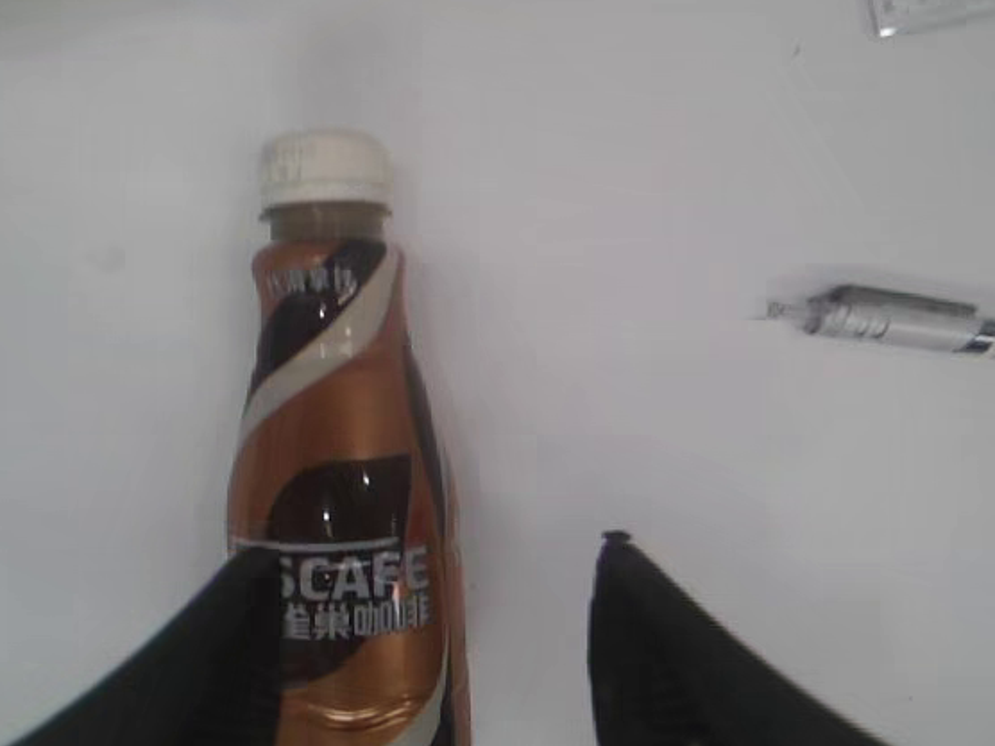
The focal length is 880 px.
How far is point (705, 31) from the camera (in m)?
0.248
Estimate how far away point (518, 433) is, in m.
0.253
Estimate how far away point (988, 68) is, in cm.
25.2
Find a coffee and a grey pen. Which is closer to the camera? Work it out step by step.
Coffee: at (348, 534), depth ≈ 19.5 cm
Grey pen: at (888, 322), depth ≈ 24.6 cm
Compare the depths: 19.5 < 24.6
Closer to the camera: coffee
